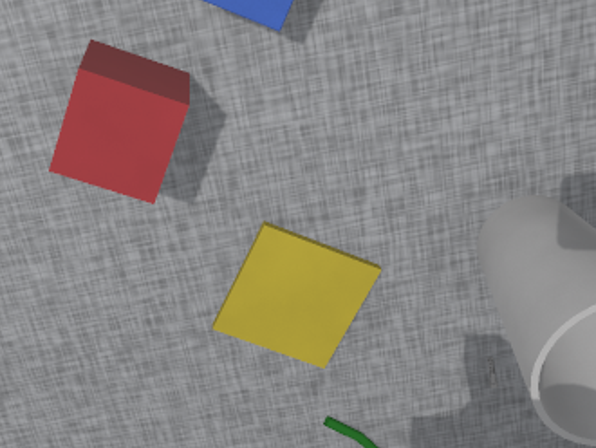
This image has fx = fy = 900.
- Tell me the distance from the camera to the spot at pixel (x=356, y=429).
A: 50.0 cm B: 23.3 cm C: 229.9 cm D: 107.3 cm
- A
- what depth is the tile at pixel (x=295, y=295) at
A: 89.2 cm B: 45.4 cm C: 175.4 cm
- B
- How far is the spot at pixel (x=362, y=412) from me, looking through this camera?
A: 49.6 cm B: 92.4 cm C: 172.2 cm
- A
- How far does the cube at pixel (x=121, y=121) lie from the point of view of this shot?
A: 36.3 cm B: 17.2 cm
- A
